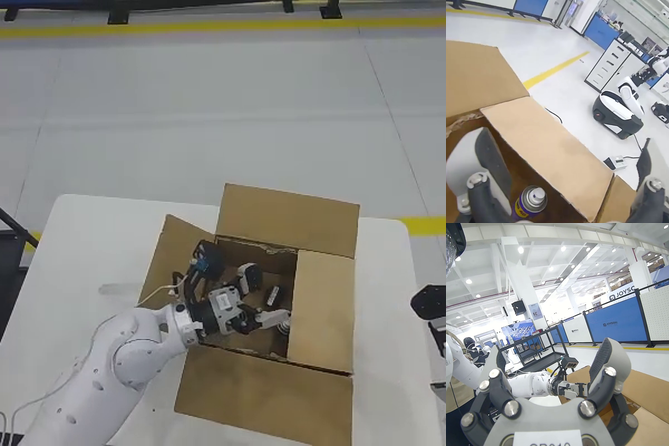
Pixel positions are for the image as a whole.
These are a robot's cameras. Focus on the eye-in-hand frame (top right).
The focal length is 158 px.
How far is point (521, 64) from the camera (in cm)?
210.0
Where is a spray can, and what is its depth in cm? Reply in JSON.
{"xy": [530, 203], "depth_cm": 23.7}
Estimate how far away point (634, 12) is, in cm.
676.0
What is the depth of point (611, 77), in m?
2.738
